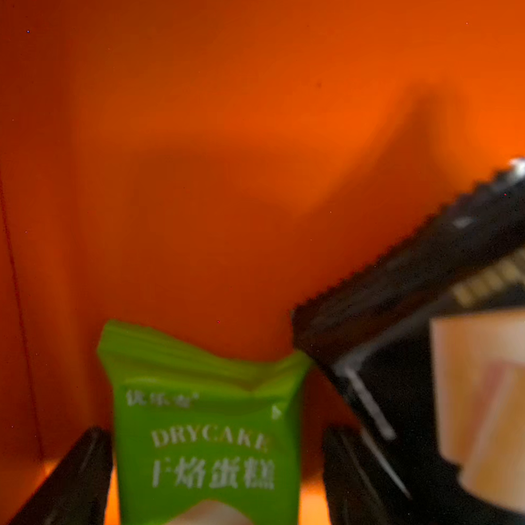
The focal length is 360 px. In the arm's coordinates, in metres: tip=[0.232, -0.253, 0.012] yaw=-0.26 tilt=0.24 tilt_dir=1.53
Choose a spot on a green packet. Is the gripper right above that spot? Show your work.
Green packet: pixel (204, 478)
Spot straight below the gripper: (219, 441)
Offset right in the picture ~ -0.003 m
Offset up in the picture ~ -0.001 m
Picture right, in the arm's axes = (cos(yaw), sin(yaw)) = (cos(-0.26), sin(-0.26)) = (0.966, -0.257)
Picture up, in the arm's axes = (-sin(yaw), cos(yaw)) = (0.257, 0.966)
Move = offset right * picture right + offset up * picture up = -0.003 * (0.966, -0.257) + (-0.001) * (0.257, 0.966) = (-0.003, 0.000) m
Target = tip + move = (0.232, -0.253) + (-0.003, 0.000) = (0.229, -0.253) m
Distance to move = sqrt((-0.003)**2 + 0.000**2) = 0.003 m
Lined up (within 0.02 m)? 0.003 < 0.02, so yes
